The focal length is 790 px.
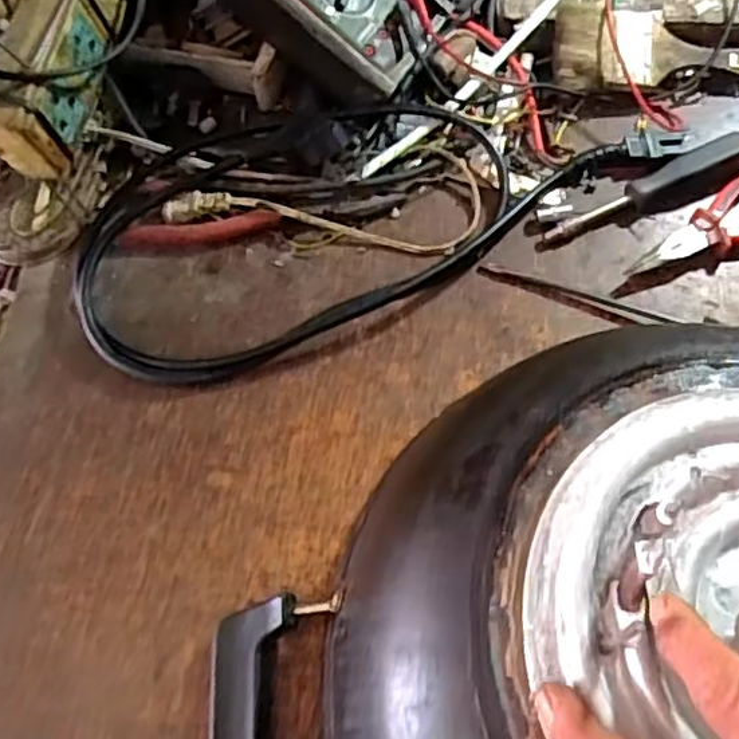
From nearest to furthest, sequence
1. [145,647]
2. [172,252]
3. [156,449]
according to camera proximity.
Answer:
[145,647] < [156,449] < [172,252]

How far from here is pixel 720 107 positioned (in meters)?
0.580

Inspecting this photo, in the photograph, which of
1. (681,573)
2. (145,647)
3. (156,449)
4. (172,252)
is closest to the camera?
(681,573)

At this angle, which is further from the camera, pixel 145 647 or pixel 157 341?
pixel 157 341

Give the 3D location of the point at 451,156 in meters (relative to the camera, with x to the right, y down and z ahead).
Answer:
(0.059, -0.153, 0.557)

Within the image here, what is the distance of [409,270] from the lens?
20.75 inches

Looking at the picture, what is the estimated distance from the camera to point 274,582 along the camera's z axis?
0.453m

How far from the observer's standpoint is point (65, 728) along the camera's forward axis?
429mm

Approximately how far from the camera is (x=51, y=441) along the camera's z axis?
504 mm

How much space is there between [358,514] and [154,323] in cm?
18.6

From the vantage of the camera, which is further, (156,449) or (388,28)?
(388,28)

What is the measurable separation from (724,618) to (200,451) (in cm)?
30.5

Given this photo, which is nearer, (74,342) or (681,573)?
(681,573)

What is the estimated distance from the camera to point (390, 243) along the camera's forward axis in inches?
21.13

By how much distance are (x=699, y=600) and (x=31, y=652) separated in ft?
1.116

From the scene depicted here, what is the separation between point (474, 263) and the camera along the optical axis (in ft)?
1.747

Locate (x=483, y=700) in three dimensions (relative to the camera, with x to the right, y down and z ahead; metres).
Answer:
(0.043, 0.123, 0.305)

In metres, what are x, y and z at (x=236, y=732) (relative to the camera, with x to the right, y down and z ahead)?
(-0.064, 0.177, 0.411)

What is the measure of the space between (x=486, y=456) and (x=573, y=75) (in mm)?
346

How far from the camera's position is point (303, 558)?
45.8 cm

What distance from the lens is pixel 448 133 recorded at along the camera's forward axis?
56.1 centimetres

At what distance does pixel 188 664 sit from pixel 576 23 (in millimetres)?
496

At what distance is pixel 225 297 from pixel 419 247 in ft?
0.435
